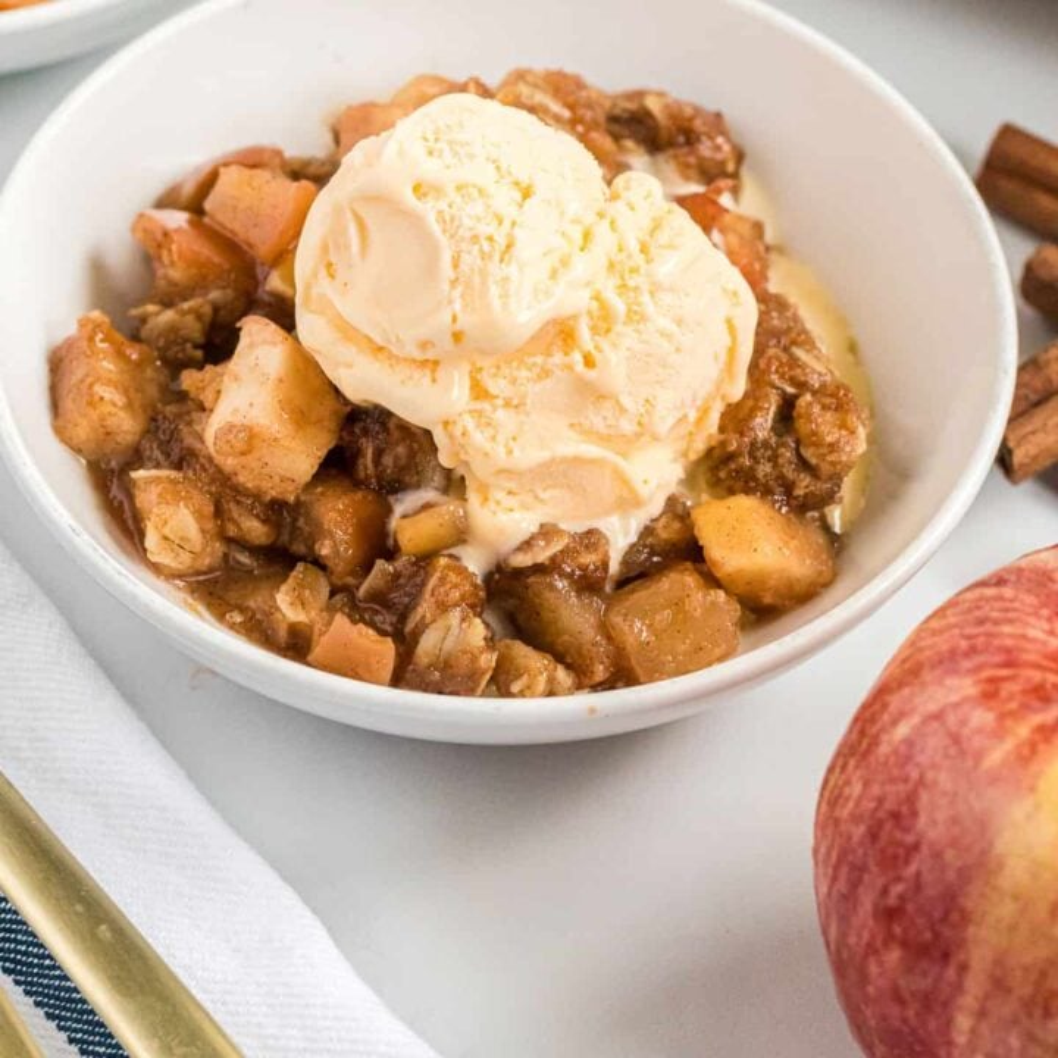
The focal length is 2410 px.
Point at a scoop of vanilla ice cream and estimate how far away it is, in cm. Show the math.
Pixel: (525, 315)
Endpoints: (344, 165), (692, 456)
Size in pixels = sqrt((692 - 344)^2 + (456 - 165)^2) = 454 px
Actual size: about 6.6 cm
Depth = focal length * actual size / size in pixels = 2410 * 6.6 / 454 = 35.0 cm
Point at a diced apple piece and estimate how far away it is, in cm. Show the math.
Pixel: (272, 413)
Endpoints: (269, 321), (274, 498)
Size in pixels = sqrt((274 - 269)^2 + (498 - 321)^2) = 177 px
Actual size: about 2.6 cm
Depth = focal length * actual size / size in pixels = 2410 * 2.6 / 177 = 35.4 cm
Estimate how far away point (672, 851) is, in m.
0.352
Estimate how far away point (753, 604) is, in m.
0.356
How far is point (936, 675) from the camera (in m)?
0.299
